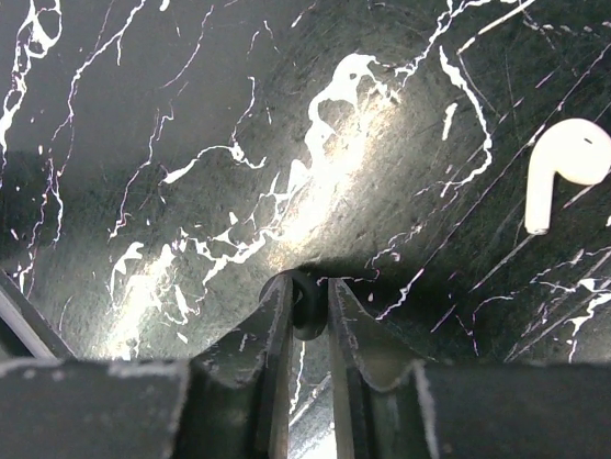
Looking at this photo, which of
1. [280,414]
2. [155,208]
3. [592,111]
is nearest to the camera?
[280,414]

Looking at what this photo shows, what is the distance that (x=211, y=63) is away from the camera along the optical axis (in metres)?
0.165

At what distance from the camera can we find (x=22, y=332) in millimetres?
256

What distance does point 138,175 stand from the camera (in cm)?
19.0

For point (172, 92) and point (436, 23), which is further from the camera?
point (172, 92)

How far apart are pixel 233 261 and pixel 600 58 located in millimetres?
136

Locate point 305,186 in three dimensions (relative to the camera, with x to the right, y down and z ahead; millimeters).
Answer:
(0, -15, 154)

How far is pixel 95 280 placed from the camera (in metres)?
0.213

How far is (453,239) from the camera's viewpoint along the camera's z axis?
0.133 meters

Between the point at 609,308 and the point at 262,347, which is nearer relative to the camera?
the point at 262,347

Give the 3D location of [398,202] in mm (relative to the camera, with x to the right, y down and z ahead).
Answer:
(30, -9, 139)

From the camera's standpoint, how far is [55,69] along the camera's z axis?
205 mm

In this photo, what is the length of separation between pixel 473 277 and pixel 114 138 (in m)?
0.160

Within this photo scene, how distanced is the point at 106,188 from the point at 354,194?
0.121 m

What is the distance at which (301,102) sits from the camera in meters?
0.150

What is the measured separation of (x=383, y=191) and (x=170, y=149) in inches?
3.64

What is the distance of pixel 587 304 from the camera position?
118 millimetres

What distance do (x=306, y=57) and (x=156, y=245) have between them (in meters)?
0.103

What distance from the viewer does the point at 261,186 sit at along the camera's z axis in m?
0.162

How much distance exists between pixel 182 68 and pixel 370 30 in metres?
0.078

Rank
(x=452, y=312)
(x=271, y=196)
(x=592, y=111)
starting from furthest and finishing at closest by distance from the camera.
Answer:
(x=271, y=196), (x=452, y=312), (x=592, y=111)

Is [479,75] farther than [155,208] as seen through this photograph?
No

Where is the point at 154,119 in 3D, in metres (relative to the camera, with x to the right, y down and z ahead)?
(-0.063, -0.046, 0.181)
